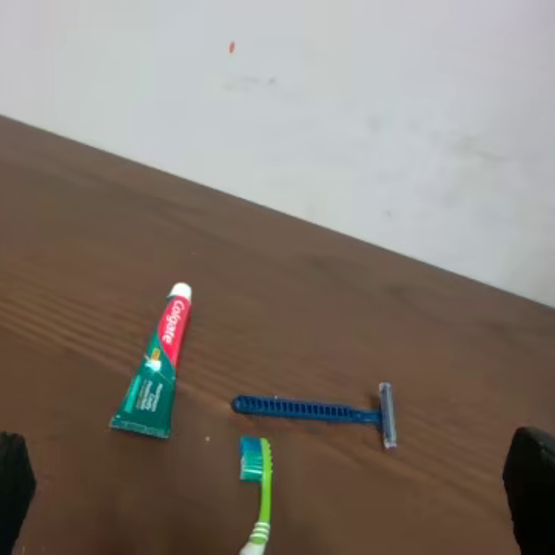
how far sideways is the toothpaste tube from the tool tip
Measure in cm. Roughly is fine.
7 centimetres left
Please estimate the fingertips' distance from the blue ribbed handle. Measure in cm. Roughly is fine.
25 centimetres
